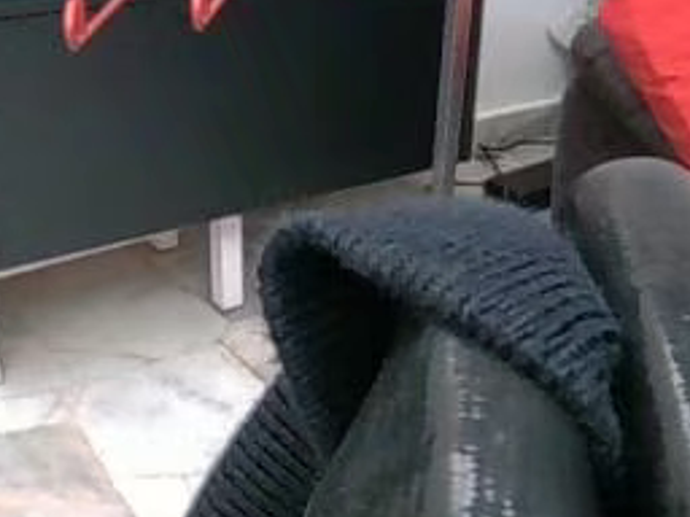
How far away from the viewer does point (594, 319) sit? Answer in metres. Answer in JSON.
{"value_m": 0.065}
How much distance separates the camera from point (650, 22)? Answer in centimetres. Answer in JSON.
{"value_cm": 111.6}
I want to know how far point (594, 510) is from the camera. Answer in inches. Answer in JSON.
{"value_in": 2.3}
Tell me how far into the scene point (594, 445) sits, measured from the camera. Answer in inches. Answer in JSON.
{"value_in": 2.4}
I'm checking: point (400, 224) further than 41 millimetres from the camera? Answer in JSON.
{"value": true}
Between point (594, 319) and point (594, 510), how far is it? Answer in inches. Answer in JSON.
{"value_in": 0.5}
